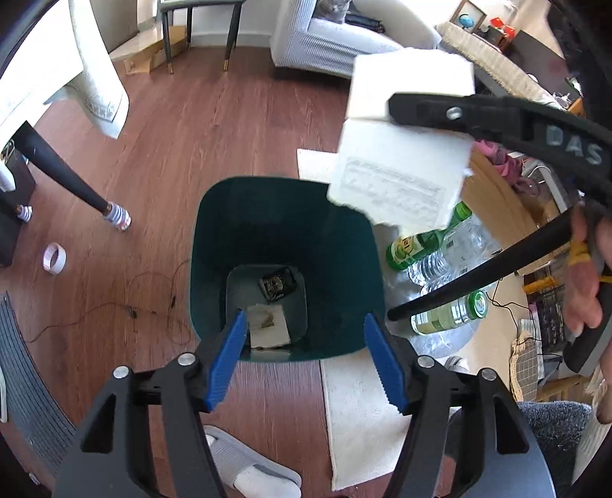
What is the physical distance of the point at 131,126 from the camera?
0.611 metres

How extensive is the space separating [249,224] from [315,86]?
95.8 centimetres

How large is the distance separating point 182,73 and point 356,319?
1304 millimetres

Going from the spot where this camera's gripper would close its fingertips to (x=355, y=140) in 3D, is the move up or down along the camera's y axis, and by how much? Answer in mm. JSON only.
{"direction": "up", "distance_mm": 102}

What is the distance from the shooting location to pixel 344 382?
0.479 m

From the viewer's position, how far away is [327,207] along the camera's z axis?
0.353m

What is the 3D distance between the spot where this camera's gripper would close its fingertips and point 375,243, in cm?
19.2

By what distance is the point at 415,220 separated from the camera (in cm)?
11.7

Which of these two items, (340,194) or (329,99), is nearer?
(340,194)

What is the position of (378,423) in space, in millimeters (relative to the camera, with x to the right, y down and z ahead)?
(184, 420, 451)

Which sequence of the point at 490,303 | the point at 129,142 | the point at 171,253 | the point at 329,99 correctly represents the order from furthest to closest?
the point at 329,99, the point at 490,303, the point at 129,142, the point at 171,253

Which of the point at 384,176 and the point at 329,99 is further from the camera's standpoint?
the point at 329,99

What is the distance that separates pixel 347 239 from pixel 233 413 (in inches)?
16.71

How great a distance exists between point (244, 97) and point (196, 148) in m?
0.360

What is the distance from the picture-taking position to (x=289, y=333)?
0.497 meters

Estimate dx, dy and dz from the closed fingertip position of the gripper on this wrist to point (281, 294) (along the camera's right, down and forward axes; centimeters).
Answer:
(-4.9, 5.5, 38.0)

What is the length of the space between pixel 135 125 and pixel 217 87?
1.286 ft

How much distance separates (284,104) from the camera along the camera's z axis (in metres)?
0.820

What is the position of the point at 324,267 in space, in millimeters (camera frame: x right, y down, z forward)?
(39, 26, 451)

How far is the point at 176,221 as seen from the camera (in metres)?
0.532

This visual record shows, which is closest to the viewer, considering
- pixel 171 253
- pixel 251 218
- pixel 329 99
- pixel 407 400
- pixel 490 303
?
pixel 407 400

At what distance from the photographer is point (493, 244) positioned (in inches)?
11.74

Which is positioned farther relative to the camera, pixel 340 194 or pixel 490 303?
pixel 490 303

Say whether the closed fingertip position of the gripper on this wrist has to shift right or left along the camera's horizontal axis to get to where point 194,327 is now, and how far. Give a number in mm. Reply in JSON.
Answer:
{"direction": "left", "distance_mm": 104}

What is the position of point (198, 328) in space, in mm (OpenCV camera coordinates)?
(-106, 75, 211)

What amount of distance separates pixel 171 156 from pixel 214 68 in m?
0.691

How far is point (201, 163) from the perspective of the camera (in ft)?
2.022
